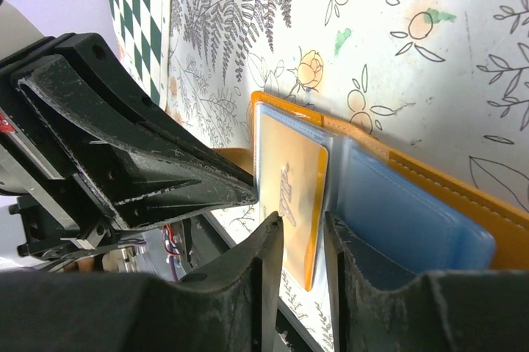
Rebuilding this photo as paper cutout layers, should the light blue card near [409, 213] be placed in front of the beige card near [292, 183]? Yes
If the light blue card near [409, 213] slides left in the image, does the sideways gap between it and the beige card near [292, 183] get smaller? Yes
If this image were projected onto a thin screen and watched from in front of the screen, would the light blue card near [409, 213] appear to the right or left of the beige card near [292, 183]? Right
